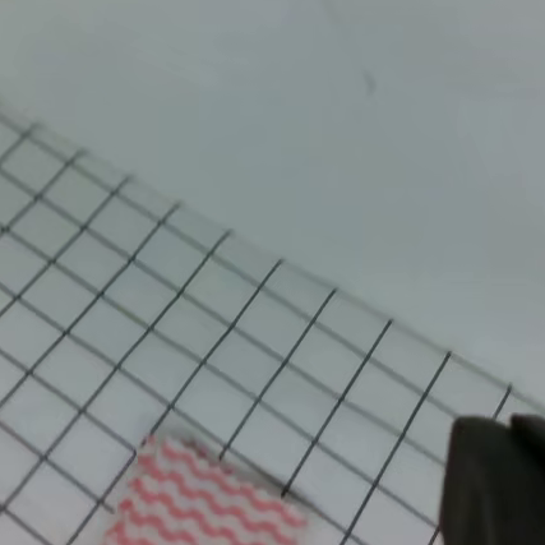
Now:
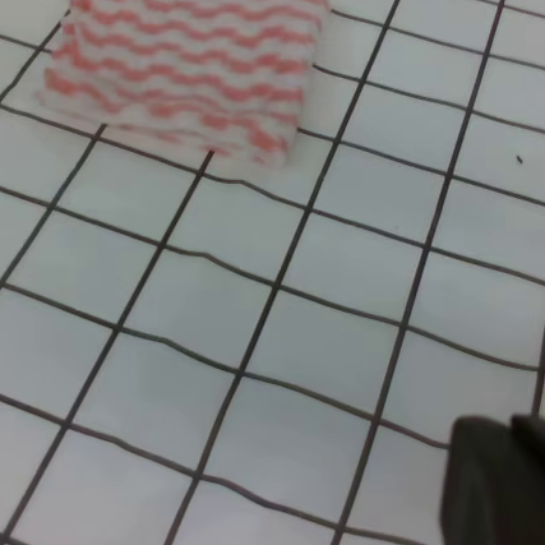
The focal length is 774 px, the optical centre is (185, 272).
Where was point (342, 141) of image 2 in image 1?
out of view
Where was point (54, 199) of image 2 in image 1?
out of view
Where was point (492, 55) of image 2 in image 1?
out of view
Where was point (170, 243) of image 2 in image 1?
out of view
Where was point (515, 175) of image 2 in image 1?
out of view
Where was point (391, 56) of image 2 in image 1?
out of view
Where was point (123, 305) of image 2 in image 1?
out of view
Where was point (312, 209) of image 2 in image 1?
out of view
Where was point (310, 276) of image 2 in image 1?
out of view
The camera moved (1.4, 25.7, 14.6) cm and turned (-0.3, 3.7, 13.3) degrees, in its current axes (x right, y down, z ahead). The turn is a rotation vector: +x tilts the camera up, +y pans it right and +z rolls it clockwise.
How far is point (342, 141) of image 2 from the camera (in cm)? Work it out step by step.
Match in image 1: out of view, so can't triangulate
Estimated depth: about 33.0 cm
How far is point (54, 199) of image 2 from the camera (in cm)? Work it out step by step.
Match in image 1: out of view, so can't triangulate
Estimated depth: about 30.8 cm
